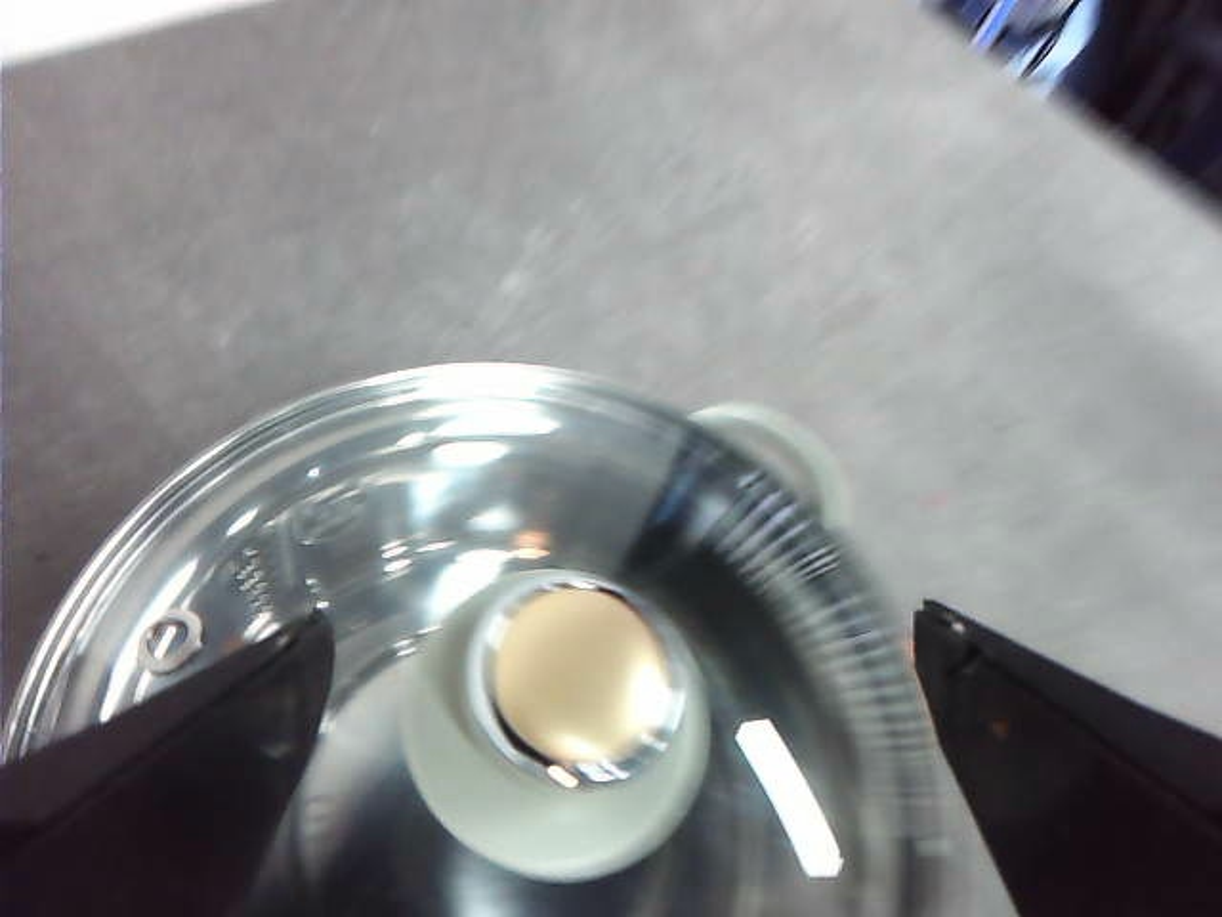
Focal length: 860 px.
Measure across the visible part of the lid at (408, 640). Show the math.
Real span ≈ 24.1 cm
Opposite edges: (42, 640), (890, 640)
Span in pixels = 890 − 42 = 848 px
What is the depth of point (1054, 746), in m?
0.098
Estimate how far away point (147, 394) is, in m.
0.410
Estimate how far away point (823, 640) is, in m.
0.282
